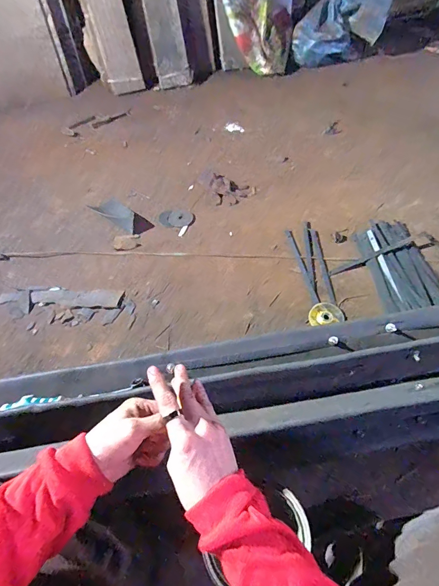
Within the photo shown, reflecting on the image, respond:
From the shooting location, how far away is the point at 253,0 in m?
1.649

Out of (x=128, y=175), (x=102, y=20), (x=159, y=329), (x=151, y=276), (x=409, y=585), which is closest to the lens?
(x=409, y=585)

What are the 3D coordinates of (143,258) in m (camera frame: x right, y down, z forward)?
(-0.249, -0.114, 1.125)

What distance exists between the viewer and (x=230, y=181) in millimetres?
1286

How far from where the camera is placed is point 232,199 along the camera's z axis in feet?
4.089

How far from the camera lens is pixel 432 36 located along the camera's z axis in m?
1.942

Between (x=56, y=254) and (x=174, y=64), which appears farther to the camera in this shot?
(x=174, y=64)

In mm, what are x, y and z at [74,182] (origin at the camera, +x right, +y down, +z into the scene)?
(-570, -433, 1340)

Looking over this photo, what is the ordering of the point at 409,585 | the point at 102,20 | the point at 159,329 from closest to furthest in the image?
the point at 409,585
the point at 159,329
the point at 102,20

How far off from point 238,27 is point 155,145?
820 millimetres

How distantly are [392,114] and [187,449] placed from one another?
5.714 feet

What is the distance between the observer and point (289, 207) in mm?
1208

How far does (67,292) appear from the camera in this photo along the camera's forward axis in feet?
3.439

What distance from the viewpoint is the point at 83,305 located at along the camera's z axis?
1018mm

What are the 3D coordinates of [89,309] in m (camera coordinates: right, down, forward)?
(-0.383, 0.049, 1.010)

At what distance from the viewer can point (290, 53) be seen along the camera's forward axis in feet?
5.824

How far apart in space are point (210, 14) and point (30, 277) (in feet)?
5.216

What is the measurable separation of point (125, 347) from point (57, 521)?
61.7 centimetres

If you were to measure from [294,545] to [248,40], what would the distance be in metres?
2.078

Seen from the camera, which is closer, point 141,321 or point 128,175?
point 141,321

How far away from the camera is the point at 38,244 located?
1149mm

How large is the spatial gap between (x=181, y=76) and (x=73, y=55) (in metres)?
0.546

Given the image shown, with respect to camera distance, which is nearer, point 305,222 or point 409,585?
point 409,585
